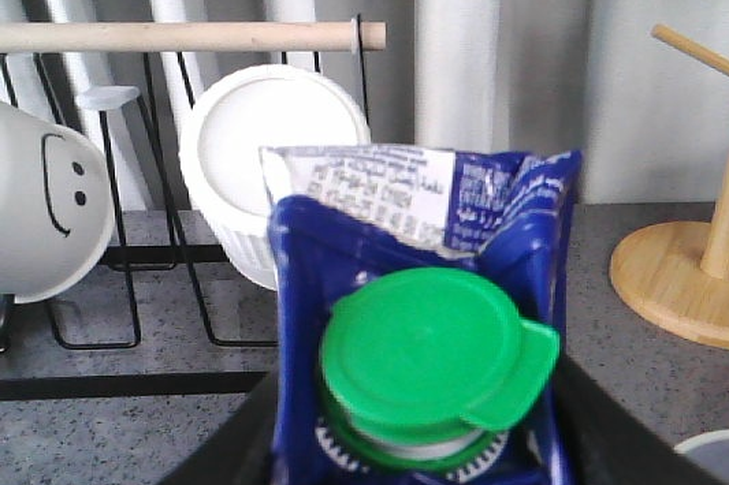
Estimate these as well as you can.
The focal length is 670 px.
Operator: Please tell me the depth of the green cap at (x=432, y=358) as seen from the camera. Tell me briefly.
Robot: The green cap at (x=432, y=358) lies at roughly 3.5 in from the camera.
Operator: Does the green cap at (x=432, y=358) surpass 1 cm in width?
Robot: yes
